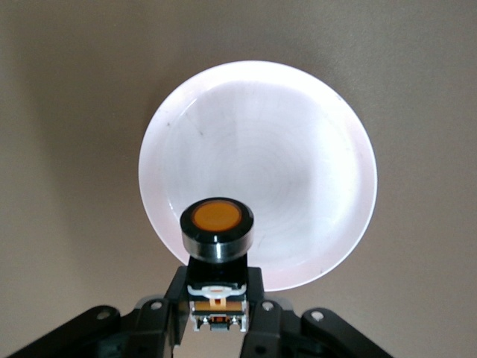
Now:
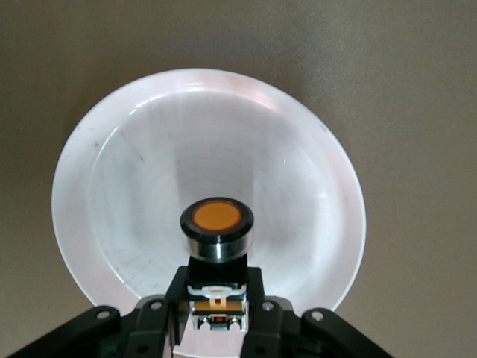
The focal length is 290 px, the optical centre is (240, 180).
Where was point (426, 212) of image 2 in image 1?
[431, 165]
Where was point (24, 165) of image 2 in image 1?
[115, 145]
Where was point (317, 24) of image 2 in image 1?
[331, 21]
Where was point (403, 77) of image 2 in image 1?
[402, 55]
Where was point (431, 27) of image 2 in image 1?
[422, 14]
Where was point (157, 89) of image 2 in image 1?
[213, 79]
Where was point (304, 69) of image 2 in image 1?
[323, 56]
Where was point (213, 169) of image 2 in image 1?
[255, 138]
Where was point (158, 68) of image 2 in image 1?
[213, 65]
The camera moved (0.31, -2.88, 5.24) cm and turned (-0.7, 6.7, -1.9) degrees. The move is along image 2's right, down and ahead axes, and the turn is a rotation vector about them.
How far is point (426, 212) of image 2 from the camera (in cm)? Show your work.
Same point in image 1: (431, 165)
Lens distortion: small
With the camera's turn undone = (431, 165) rotated by (0.7, -6.7, 1.9) degrees = (386, 168)
Disparity in y = 168 - 212 = -44 px
Pixels from centre = 168 - 180 = -12 px
Depth = (focal length * move down - pixels from centre * move ahead) / disparity = (290 * (-2.88) - (-12) * 5.24) / (-44) = (-835.2 - (-62.88)) / (-44) = -772.32 / (-44) = 17.6 cm
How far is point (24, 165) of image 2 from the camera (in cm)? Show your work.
Same point in image 1: (115, 145)
Lens distortion: small
With the camera's turn undone = (115, 145) rotated by (0.7, -6.7, 1.9) degrees = (74, 134)
Disparity in x = 74 - 24 = 50 px
Pixels from centre = 74 - 240 = -166 px
Depth = (focal length * move right - pixels from centre * move ahead) / disparity = (290 * 0.31 - (-166) * 5.24) / 50 = (89.9 - (-869.84)) / 50 = 959.74 / 50 = 19.2 cm
